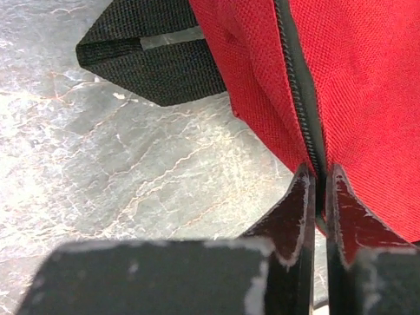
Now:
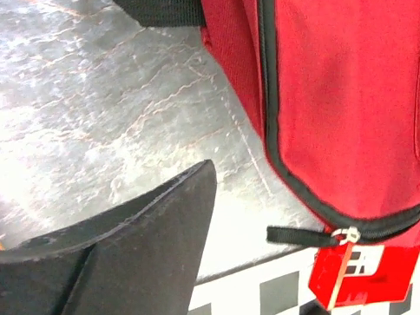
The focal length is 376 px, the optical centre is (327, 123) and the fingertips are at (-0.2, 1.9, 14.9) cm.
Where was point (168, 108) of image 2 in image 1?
[165, 185]
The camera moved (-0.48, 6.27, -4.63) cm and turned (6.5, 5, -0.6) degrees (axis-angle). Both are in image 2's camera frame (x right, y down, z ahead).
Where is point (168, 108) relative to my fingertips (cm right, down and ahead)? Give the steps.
Match in image 1: (165, 185)
Lens distortion: small
With the camera's turn undone = (165, 185) rotated by (-6.5, -5, 0.6) degrees = (119, 232)
Parallax in y = 232 - 108 = 124 px
Pixels from centre = 232 - 123 = 109 px
Depth = (focal length · move down - pixels from centre · move ahead) / parallax = (376 · 6.27 - 109 · (-4.63)) / 124 = (2357.52 - (-504.67)) / 124 = 2862.19 / 124 = 23.1 cm
Right of the camera = (x - centre x) · depth / focal length = (168 - 327) · 23.1 / 376 = -9.8 cm
Down from the camera = (y - centre y) · depth / focal length = (108 - 123) · 23.1 / 376 = -0.9 cm
Offset = (right, down, depth) - fingertips = (-9.8, -0.9, 23.1) - (-0.2, 1.9, 14.9) = (-9.6, -2.8, 8.2) cm
Between the fingers? no
